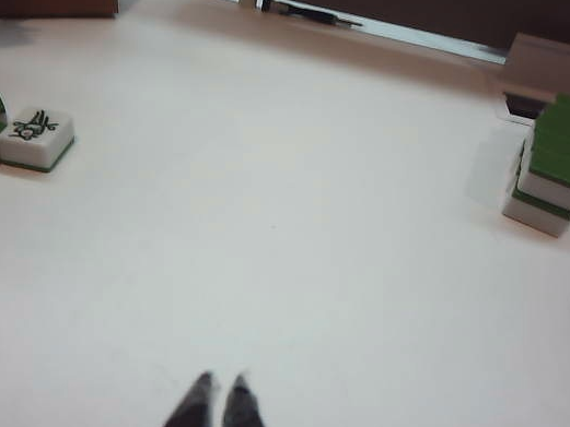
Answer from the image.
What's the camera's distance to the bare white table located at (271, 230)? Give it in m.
0.323 meters

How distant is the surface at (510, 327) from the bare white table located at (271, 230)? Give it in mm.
153 millimeters

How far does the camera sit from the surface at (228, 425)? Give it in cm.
22.3 centimeters

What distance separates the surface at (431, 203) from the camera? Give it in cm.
37.9 centimeters

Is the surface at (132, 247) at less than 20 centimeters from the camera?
nope

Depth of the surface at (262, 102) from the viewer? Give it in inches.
17.8 inches

